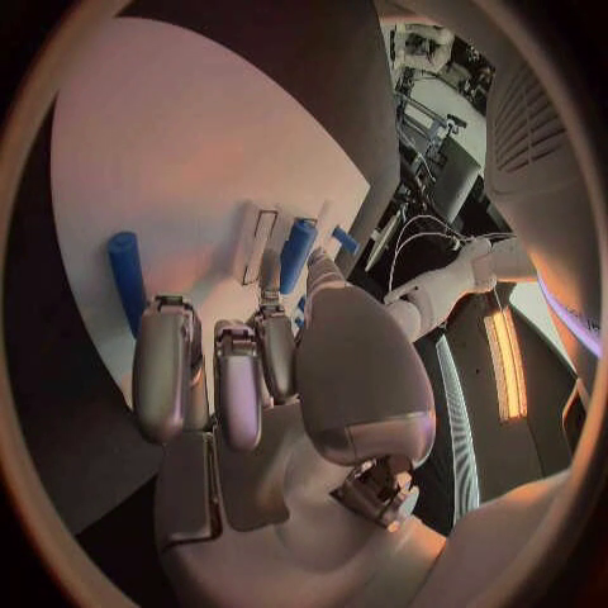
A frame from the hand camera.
- is the board located at <190, 141> nearer to camera compared to the surface at <280, 127>
- yes
- Based on this photo, what's the distance between the board located at <190, 141> and the surface at <371, 210>? [mm] Roughly is fine.
- roughly 459 millimeters
- Which would the camera see as farther away: the surface at <321, 120> or the surface at <308, 207>?
- the surface at <308, 207>
- For this image, determine the depth of the surface at <260, 186>. [mm] Roughly is fine.
- roughly 110 millimeters
- Depth reading at the surface at <371, 210>? [mm] Roughly is fine.
- roughly 419 millimeters
- Along the viewing direction, how far away is the surface at <221, 126>? [mm] Roughly is fine.
- roughly 65 millimeters
